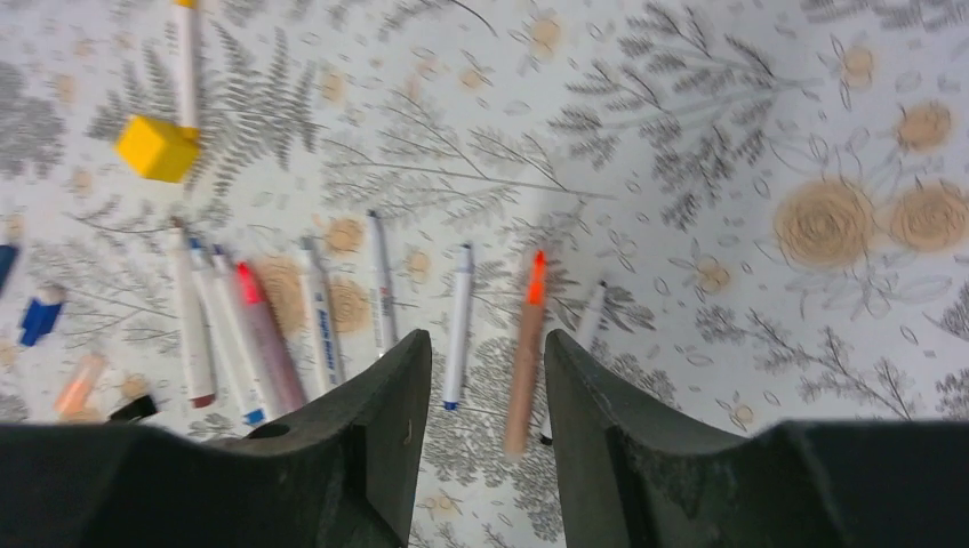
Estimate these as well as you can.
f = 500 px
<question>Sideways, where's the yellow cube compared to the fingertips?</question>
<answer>18.1 cm to the left</answer>
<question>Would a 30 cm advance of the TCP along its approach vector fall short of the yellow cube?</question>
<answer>no</answer>
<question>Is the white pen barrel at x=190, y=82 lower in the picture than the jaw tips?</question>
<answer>no</answer>
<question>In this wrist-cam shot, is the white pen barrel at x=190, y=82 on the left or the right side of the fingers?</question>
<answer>left</answer>
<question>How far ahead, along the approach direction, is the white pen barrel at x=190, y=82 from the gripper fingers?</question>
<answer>18.5 cm</answer>
